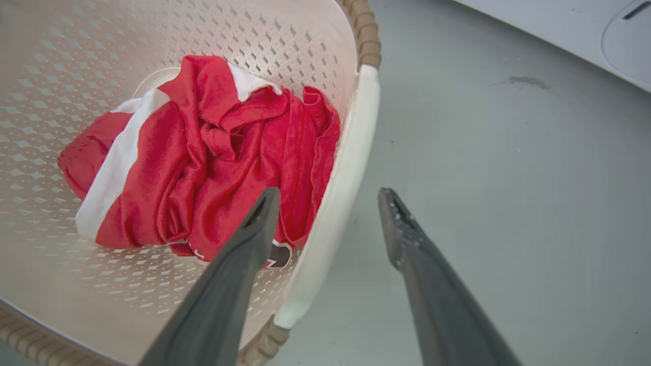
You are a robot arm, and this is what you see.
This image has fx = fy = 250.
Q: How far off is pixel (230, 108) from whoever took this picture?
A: About 227 mm.
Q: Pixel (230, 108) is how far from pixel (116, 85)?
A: They're about 164 mm apart.
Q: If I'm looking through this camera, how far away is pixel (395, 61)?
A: Maybe 298 mm.
